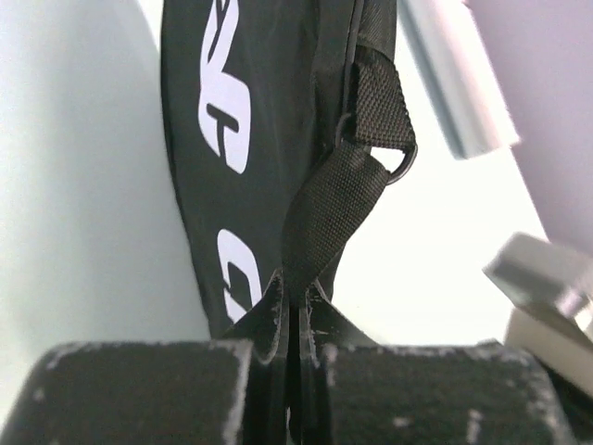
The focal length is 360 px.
| distance camera to the point at column 435, row 288 | 42.3 cm. |
| the point at column 149, row 160 camera distance | 28.1 cm. |
| farthest of the point at column 529, row 303 and the point at column 384, row 230 | The point at column 384, row 230. |
